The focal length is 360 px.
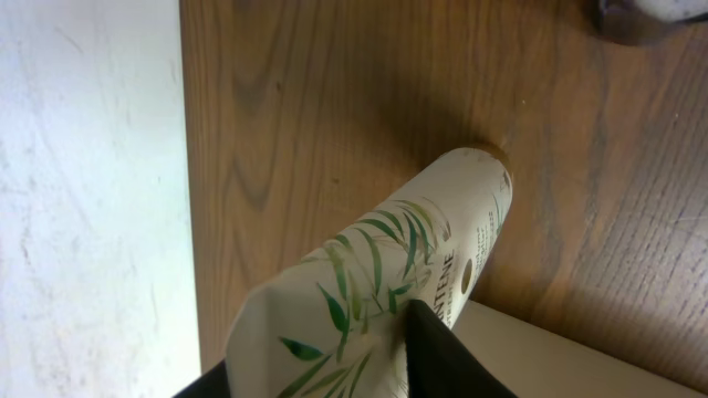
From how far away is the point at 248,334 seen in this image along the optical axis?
0.061 metres

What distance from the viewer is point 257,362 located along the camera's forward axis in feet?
0.198

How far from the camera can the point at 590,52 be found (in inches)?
7.22

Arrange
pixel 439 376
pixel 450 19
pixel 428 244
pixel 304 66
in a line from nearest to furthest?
pixel 439 376 → pixel 428 244 → pixel 450 19 → pixel 304 66

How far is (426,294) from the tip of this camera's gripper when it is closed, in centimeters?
2.3

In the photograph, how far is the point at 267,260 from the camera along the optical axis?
346 mm

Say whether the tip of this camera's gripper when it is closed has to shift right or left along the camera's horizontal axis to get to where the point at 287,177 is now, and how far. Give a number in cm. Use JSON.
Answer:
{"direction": "left", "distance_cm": 5.4}

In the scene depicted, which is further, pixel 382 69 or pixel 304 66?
pixel 304 66

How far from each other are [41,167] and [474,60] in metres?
0.299

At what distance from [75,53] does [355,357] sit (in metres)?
0.294

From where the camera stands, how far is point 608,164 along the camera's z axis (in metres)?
0.194

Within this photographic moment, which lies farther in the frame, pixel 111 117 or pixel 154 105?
pixel 154 105

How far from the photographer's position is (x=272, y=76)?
281 millimetres

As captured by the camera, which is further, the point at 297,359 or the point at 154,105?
the point at 154,105

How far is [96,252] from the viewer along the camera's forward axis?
303 mm

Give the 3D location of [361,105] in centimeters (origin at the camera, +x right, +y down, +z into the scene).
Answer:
(0.7, -6.5, 25.3)

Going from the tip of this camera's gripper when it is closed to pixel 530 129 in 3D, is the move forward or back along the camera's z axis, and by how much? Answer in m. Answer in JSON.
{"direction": "forward", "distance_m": 0.112}

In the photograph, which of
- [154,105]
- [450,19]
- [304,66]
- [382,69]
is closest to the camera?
[450,19]

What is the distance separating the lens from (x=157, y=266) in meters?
0.363

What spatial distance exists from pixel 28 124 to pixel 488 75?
298mm

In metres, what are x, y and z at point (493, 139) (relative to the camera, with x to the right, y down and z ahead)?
(0.087, -0.035, 0.218)

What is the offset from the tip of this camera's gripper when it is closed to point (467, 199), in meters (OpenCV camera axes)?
(0.047, -0.034, 0.050)

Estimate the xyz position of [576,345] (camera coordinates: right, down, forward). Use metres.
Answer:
(0.144, 0.094, 0.226)

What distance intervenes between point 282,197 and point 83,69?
0.565 ft

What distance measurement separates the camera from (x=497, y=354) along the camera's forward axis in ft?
0.695

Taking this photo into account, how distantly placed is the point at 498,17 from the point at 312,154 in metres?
0.157

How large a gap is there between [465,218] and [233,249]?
0.938 ft
